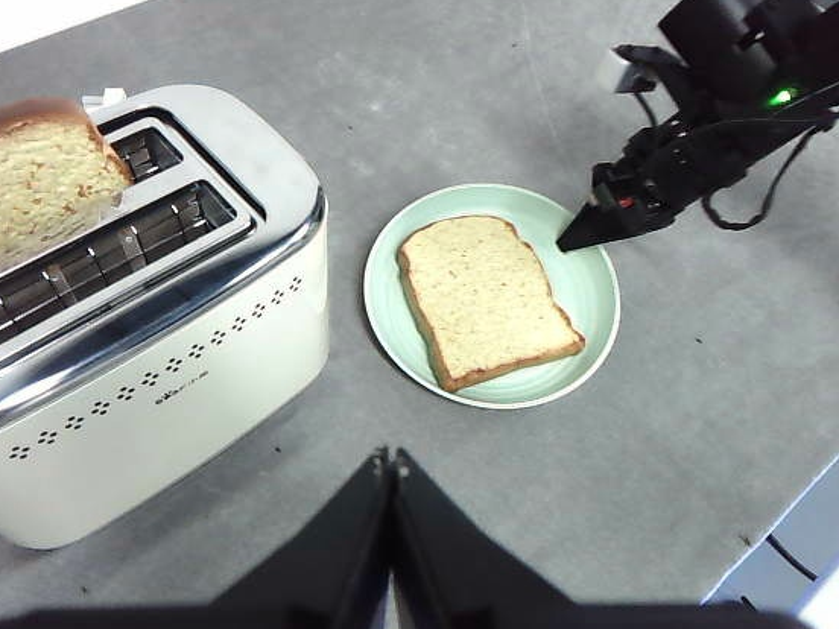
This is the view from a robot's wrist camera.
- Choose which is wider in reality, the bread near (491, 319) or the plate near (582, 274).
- the plate
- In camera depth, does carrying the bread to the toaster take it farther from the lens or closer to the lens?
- closer
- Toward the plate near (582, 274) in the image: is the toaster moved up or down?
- up
